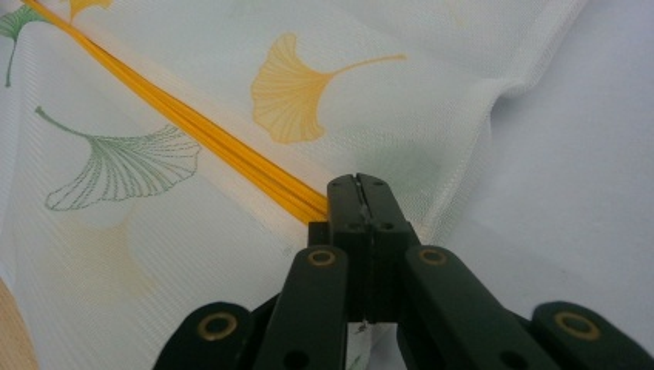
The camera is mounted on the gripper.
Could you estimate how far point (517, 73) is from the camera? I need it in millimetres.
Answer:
120 mm.
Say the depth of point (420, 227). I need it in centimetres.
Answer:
9.1 cm.
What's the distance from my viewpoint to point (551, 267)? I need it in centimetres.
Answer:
9.7 cm.
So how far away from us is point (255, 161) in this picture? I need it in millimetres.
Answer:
113 mm.
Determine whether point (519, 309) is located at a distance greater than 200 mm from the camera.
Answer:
No.
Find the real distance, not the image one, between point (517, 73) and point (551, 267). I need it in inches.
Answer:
2.7 in.
